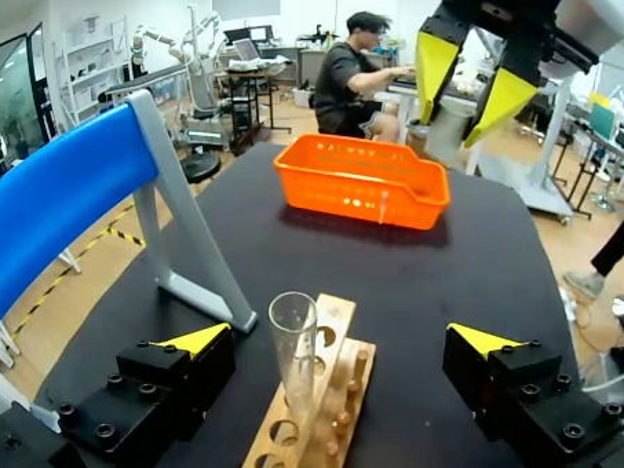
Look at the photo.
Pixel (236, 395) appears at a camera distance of 27.3 centimetres.
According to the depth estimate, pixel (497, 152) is 267.3 centimetres from the camera.
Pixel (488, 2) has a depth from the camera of 10.4 centimetres.
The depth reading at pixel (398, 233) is 47.0 centimetres.
